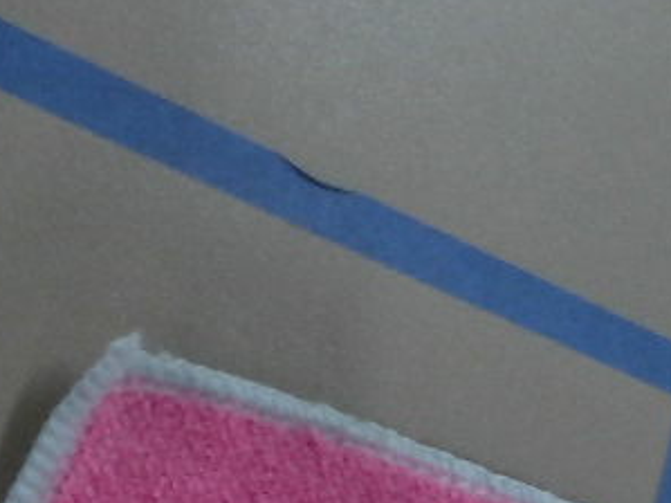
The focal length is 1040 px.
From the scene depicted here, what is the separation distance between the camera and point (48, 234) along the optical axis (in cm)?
15.7

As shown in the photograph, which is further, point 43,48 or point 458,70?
point 458,70

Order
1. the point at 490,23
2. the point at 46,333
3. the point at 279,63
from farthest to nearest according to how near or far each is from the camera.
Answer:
the point at 490,23 > the point at 279,63 > the point at 46,333

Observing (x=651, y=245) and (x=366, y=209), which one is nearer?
(x=366, y=209)

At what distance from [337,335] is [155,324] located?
1.30 inches

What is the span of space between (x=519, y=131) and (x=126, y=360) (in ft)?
0.296

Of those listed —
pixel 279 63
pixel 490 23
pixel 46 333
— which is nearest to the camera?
pixel 46 333

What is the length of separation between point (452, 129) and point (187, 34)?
0.175ft

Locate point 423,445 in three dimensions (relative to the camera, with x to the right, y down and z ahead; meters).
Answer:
(0.015, 0.034, 0.187)

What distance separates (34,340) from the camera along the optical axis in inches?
6.12

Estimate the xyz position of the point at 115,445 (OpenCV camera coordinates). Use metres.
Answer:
(-0.034, 0.030, 0.158)

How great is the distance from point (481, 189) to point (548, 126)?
0.81 inches

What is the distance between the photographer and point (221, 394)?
0.167 meters

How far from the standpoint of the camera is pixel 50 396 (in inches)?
6.17

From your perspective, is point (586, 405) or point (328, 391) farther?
point (586, 405)

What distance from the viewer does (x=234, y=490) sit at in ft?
0.553

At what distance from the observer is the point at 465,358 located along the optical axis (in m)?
0.193

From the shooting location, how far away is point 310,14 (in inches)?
7.11

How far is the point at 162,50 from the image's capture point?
0.549 ft

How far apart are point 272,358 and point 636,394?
0.080 m

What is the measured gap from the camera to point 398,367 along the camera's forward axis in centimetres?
18.6

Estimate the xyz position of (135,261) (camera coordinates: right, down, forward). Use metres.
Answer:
(-0.032, 0.002, 0.164)

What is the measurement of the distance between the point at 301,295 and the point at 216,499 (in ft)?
0.120
